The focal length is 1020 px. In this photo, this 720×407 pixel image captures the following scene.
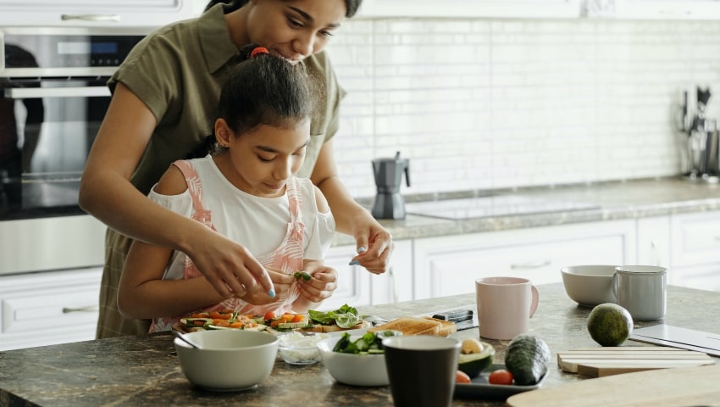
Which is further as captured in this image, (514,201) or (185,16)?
(514,201)

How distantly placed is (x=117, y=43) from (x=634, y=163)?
9.16 feet

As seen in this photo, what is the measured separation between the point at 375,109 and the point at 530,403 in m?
2.94

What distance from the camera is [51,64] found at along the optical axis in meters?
3.26

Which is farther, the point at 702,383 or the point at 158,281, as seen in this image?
the point at 158,281

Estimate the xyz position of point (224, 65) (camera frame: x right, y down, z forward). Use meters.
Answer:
(-0.29, -0.30, 2.21)

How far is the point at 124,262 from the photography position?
2.26 metres

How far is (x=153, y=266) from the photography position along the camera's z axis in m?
1.99

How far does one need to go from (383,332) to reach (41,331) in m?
1.91

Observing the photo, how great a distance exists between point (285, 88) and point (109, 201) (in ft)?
1.33

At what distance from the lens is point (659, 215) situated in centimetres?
414

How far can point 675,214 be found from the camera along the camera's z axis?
4188 millimetres

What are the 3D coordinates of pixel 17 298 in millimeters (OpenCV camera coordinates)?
(-1061, 292, 3174)

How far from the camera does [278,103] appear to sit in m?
2.02

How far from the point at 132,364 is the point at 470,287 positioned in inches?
84.3

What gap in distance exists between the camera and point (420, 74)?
4.35m

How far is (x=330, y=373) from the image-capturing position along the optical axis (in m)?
1.57

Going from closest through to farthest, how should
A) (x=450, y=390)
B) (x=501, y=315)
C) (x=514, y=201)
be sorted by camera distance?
(x=450, y=390) < (x=501, y=315) < (x=514, y=201)

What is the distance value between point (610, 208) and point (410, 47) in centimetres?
106

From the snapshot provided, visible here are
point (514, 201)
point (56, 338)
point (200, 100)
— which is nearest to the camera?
point (200, 100)

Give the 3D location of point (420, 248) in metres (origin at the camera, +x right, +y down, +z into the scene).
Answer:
(0.21, 0.16, 3.60)

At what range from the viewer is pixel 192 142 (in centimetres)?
221
